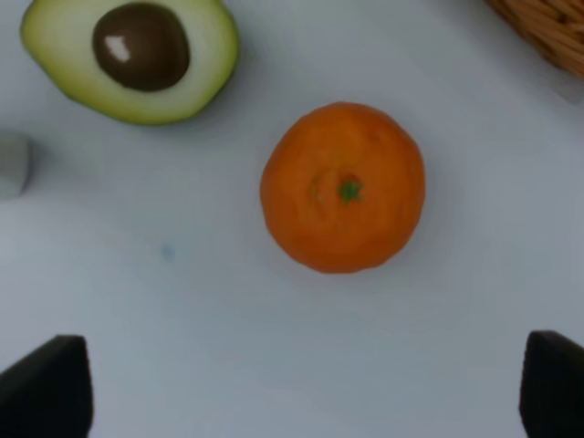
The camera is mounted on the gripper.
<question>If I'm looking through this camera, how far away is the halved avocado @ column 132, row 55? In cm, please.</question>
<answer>21.6 cm.</answer>
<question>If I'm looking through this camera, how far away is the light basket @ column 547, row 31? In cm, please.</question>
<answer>23.1 cm.</answer>
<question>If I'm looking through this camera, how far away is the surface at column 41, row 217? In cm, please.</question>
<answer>26.2 cm.</answer>
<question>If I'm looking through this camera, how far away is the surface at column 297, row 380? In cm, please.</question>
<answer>28.4 cm.</answer>
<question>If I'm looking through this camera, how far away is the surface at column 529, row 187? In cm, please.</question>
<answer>30.2 cm.</answer>
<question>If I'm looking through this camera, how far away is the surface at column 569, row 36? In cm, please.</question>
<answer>23.0 cm.</answer>
